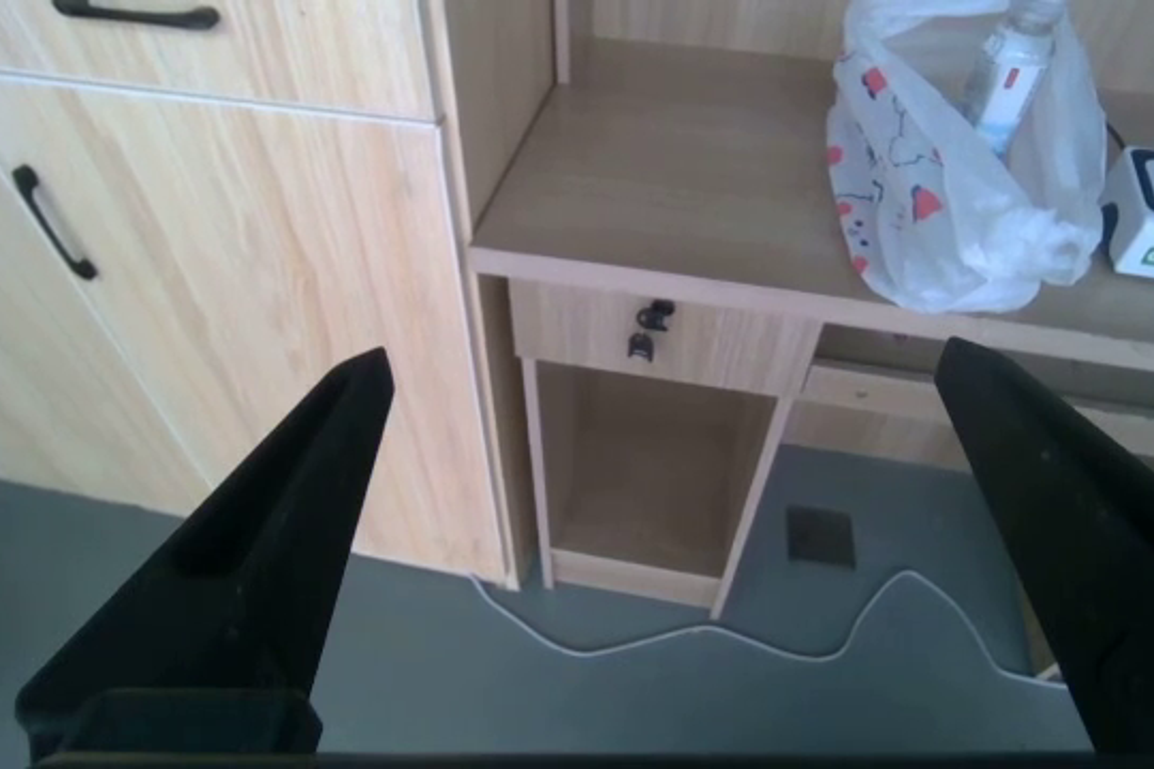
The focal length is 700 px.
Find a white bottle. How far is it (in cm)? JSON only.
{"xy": [1016, 52], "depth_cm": 52.3}
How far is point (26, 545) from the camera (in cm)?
103.2
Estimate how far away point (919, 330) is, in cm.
54.7
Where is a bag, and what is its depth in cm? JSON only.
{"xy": [969, 227], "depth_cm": 45.6}
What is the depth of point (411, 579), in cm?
103.5
